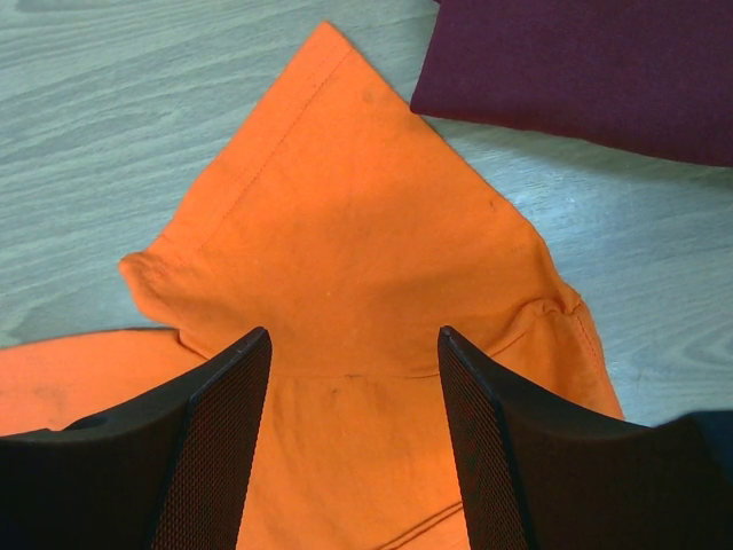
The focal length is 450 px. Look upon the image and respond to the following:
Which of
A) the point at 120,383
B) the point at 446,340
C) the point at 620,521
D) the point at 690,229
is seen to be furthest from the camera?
the point at 120,383

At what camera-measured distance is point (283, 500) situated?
0.777 ft

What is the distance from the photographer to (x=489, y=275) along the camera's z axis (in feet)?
0.687

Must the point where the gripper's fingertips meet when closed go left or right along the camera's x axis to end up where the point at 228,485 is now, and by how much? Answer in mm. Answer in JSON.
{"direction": "left", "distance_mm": 27}

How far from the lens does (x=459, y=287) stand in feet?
0.696

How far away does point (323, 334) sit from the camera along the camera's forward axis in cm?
22.5

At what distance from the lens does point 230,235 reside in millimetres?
228

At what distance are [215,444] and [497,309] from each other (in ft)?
0.487

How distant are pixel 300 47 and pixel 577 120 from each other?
13.2 cm

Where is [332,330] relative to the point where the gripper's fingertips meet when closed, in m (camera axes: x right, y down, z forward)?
(-0.012, 0.007, 0.075)

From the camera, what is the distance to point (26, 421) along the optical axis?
10.25 inches

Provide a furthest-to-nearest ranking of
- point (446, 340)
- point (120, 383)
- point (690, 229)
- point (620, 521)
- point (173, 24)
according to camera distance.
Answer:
point (120, 383)
point (173, 24)
point (690, 229)
point (446, 340)
point (620, 521)

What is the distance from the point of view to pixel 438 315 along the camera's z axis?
0.705 feet

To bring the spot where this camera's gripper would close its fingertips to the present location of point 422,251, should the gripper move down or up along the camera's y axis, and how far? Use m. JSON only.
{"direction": "up", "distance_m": 0.032}

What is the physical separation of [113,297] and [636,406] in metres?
0.269

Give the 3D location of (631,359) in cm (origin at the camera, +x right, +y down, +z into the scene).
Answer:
(11.9, 3.7, 20.3)

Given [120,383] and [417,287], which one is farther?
[120,383]

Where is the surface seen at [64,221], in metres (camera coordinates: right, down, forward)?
(-0.167, -0.030, 0.244)

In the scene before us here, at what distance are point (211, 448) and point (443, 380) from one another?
0.071m

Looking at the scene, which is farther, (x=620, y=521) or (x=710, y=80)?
(x=710, y=80)

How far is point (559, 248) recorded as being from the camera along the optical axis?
8.02 inches

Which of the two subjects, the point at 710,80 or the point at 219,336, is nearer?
the point at 710,80

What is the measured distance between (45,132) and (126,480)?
0.826 feet

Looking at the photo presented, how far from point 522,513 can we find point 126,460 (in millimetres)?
58

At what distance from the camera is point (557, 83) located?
0.502 feet

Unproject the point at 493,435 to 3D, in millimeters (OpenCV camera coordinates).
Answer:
(23, 29, 82)

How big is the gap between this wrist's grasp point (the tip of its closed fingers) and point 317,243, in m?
0.083
